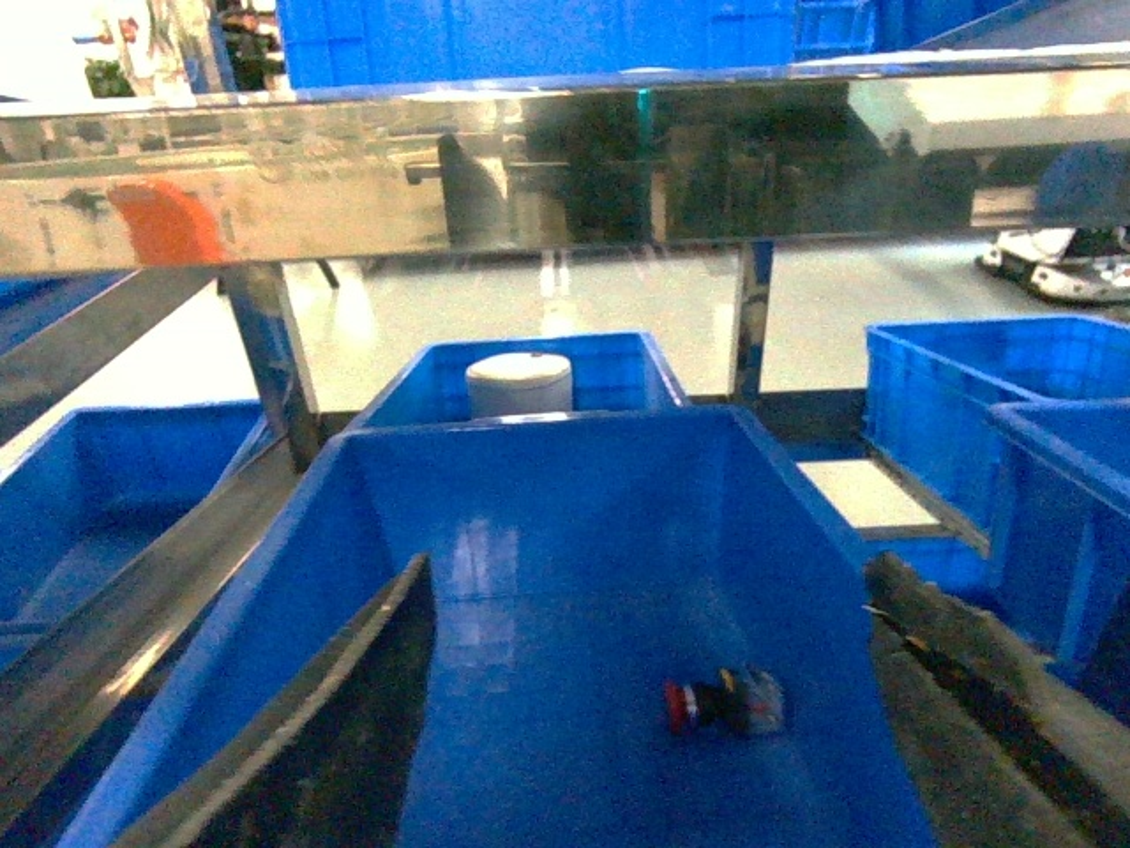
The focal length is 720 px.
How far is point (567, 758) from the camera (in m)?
0.492
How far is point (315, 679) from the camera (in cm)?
7.7
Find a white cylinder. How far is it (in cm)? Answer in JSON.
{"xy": [519, 382], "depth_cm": 92.1}
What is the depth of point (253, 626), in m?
0.386
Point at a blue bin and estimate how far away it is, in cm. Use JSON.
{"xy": [530, 530], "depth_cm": 64.8}
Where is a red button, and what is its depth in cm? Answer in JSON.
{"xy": [724, 702], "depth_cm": 50.3}
